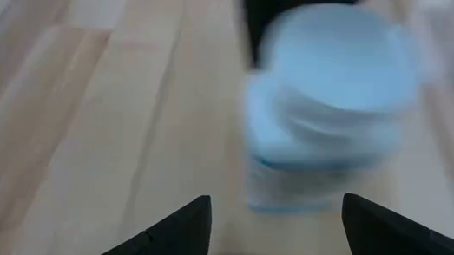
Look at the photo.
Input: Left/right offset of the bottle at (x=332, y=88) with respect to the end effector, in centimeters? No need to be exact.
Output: right 1 centimeter
